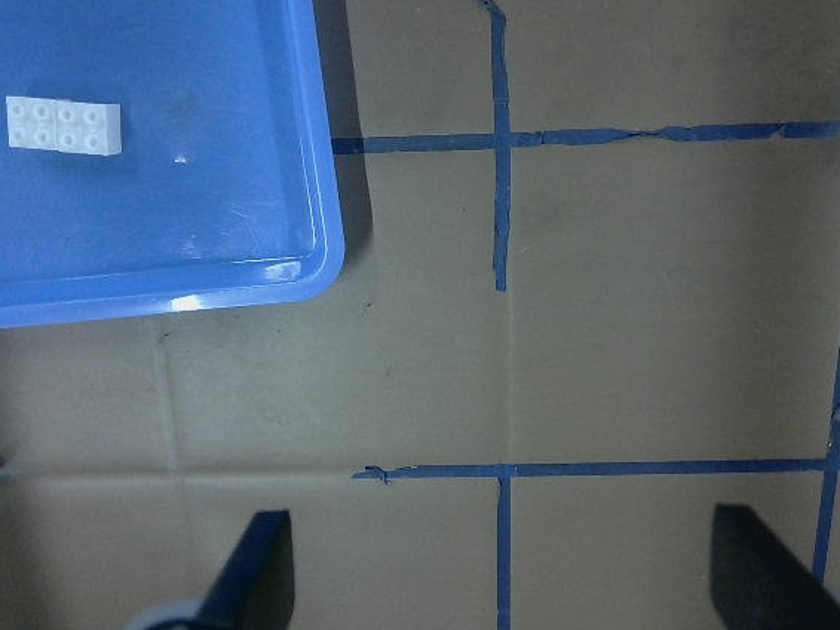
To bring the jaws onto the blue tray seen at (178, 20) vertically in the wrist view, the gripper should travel 0.19m up.
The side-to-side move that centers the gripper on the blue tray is 0.18m to the left.
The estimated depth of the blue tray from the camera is 0.43m.
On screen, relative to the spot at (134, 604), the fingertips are higher.
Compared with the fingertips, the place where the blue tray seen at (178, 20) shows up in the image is higher.
